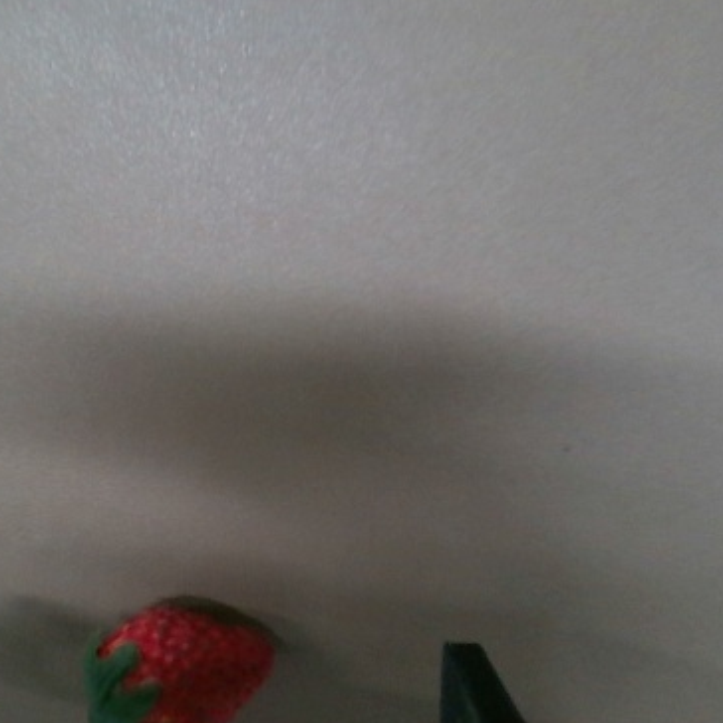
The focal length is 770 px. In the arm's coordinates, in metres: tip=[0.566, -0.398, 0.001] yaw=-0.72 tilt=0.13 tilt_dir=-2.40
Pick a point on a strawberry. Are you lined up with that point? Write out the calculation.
Strawberry: pixel (171, 676)
Where the gripper would land: (216, 658)
Gap right in the picture ≈ -0.007 m
Gap up in the picture ≈ 0.005 m (measured in the arm's xy plane; from this camera angle, the point appears below the landing spot)
Picture right, in the arm's axes = (cos(yaw), sin(yaw)) = (cos(-0.72), sin(-0.72)) = (0.752, -0.659)
Picture up, in the arm's axes = (-sin(yaw), cos(yaw)) = (0.659, 0.752)
Move = gap right × picture right + gap up × picture up = -0.007 × (0.752, -0.659) + 0.005 × (0.659, 0.752) = (-0.002, 0.008) m
New position = tip + move = (0.566, -0.398) + (-0.002, 0.008) = (0.564, -0.390) m
Length of the move = √((-0.002)² + 0.008²) = 0.008 m
Lined up (within 0.02 m)? 0.008 < 0.02, so yes
